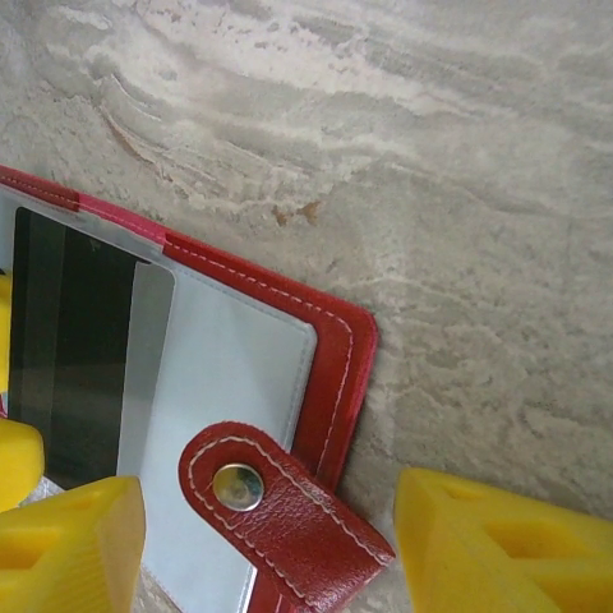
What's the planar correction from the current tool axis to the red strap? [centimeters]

You'd go 1 cm right and 1 cm down.

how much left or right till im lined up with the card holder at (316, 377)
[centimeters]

Maybe 1 cm right.

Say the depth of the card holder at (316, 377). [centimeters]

I'd estimate 10 cm.

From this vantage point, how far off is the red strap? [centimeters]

Maybe 10 cm.

